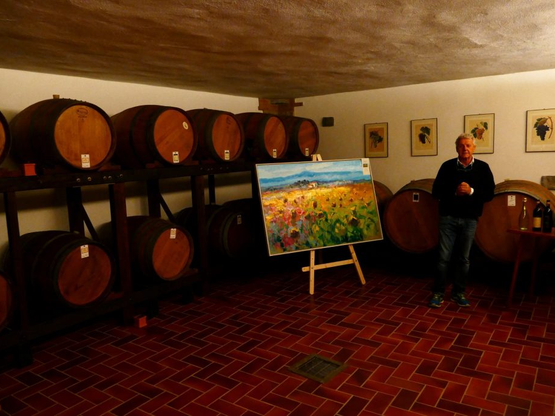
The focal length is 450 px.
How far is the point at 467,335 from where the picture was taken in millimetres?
3848

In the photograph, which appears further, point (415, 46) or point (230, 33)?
point (415, 46)

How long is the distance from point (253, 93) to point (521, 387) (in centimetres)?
494

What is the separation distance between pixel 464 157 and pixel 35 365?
4220 millimetres

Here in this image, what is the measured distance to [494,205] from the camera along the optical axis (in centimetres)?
476

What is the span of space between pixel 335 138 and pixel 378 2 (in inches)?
172

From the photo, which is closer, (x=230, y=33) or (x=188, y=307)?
(x=230, y=33)

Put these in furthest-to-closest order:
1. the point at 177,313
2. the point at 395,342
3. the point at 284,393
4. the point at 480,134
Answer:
the point at 480,134 → the point at 177,313 → the point at 395,342 → the point at 284,393

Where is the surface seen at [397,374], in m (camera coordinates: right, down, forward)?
(0.86, 1.19, 3.20)

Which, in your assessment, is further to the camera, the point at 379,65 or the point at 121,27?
the point at 379,65

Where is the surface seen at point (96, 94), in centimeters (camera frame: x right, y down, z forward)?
(-199, -125, 488)

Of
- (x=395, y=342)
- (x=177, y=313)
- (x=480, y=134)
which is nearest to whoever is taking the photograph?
(x=395, y=342)

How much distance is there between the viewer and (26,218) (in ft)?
13.9

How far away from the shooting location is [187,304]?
480 cm

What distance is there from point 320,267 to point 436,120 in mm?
2812

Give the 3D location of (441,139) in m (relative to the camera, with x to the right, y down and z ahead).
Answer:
(2.27, -0.95, 6.22)

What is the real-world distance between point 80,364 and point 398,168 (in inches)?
193

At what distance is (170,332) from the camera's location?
13.3 ft

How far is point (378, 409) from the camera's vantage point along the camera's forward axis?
2.77 metres

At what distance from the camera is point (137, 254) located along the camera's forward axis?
14.2ft

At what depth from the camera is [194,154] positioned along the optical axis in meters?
4.86

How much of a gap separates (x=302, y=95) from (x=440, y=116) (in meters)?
2.12

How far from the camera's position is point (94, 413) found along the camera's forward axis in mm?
2785
